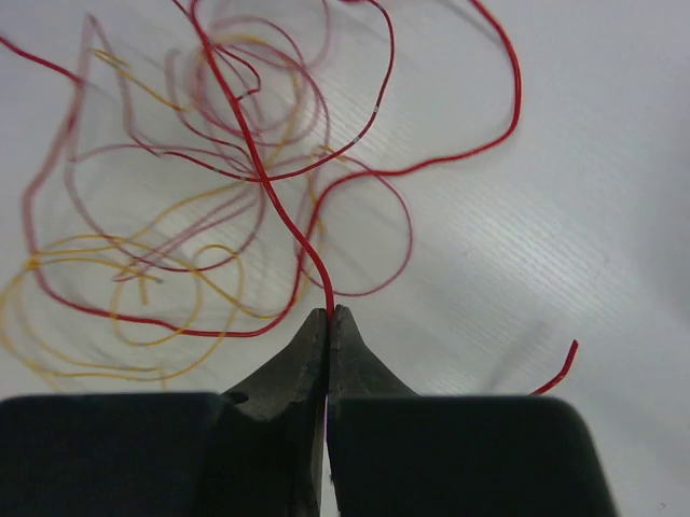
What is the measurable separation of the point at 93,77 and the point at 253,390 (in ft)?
0.738

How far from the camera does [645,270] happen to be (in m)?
0.199

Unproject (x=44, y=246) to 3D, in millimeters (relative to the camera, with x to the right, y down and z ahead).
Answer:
(-175, -9, 243)

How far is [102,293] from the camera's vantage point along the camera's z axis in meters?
0.243

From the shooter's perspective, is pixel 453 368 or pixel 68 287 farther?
pixel 68 287

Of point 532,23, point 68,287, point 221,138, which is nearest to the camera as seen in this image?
point 532,23

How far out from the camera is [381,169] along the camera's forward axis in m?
0.211

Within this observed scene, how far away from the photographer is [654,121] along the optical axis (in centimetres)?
19.0

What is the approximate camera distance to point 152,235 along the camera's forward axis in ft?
0.765

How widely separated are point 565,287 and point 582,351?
0.112ft

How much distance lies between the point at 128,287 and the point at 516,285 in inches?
8.25

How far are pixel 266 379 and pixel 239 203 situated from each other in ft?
0.508

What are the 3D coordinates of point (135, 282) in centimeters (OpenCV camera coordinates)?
(-11.9, 1.2, 23.9)

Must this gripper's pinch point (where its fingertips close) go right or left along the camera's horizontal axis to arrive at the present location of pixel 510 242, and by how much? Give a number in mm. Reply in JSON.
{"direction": "right", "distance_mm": 85}

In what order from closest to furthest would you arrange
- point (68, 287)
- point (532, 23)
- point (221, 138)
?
1. point (532, 23)
2. point (221, 138)
3. point (68, 287)

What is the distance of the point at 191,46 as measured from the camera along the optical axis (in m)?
0.215

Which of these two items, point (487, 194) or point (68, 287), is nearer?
point (487, 194)

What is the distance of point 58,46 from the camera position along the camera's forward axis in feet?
0.738

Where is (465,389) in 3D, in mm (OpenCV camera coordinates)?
(61, 66, 220)

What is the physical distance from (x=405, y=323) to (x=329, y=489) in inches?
6.27

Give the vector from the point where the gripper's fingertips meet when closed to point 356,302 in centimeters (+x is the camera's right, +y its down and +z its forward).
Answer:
(1.0, 0.2, 7.3)

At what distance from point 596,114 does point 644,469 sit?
177 millimetres

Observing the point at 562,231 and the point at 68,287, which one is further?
the point at 68,287

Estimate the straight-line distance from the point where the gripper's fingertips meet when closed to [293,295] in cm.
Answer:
8.1

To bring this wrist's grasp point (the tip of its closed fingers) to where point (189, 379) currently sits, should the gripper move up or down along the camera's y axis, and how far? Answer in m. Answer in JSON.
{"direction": "down", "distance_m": 0.048}

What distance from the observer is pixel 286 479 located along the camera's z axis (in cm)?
5.8

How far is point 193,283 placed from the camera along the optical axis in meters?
0.234
